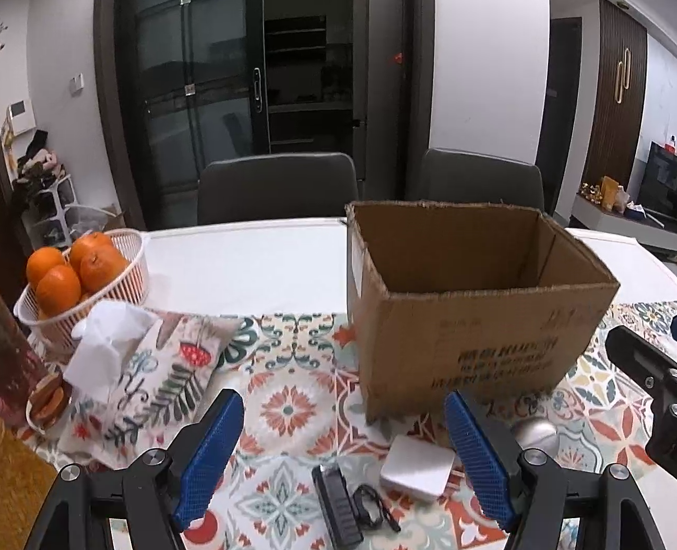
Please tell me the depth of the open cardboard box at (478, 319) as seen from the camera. ~20.2 cm
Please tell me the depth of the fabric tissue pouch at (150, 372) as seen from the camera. ~24.3 cm
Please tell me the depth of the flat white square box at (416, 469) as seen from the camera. ~21.0 cm
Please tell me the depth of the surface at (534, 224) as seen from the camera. ~32.4 cm
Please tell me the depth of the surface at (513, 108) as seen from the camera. ~119.3 cm
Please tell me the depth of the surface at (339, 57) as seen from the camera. ~266.4 cm
